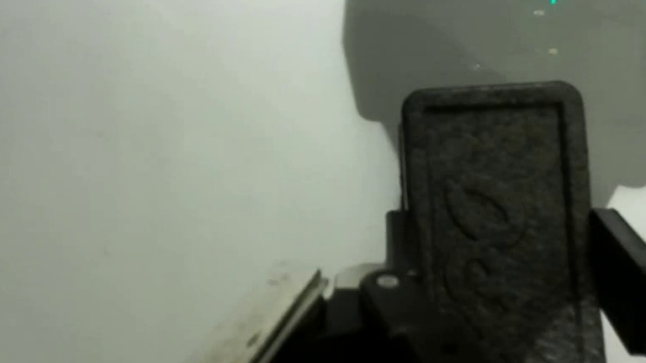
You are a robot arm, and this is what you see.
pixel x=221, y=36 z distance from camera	12.9 inches
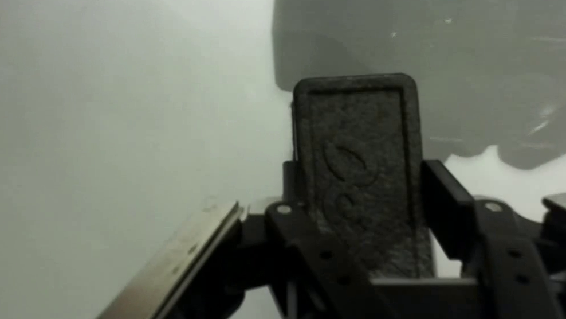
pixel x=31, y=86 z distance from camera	13.4 inches
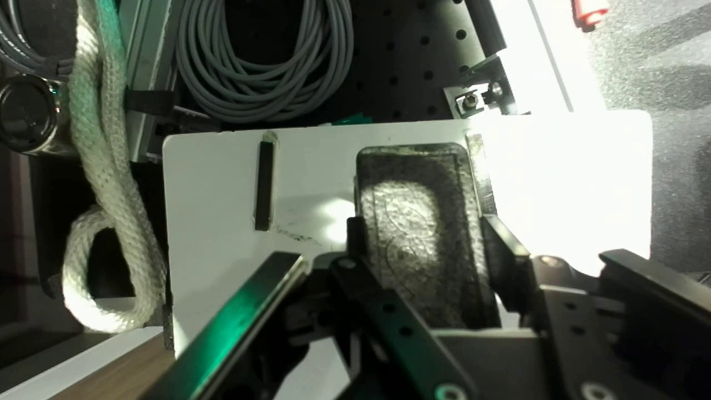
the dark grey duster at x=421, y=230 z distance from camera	6.0 inches
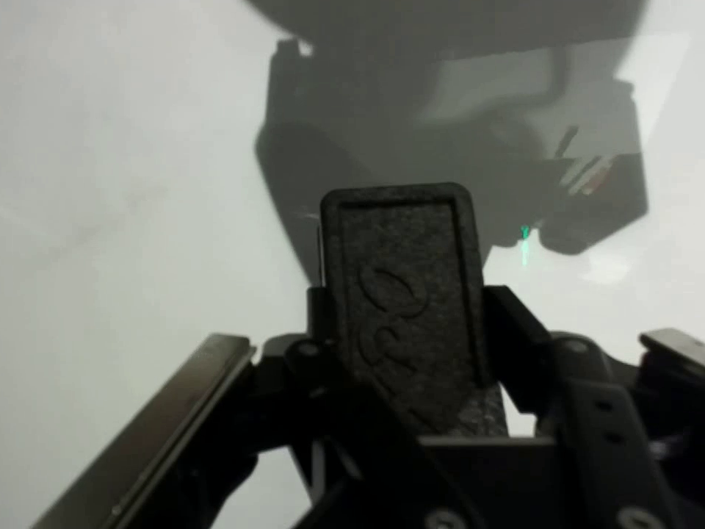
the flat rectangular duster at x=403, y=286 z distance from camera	6.2 inches
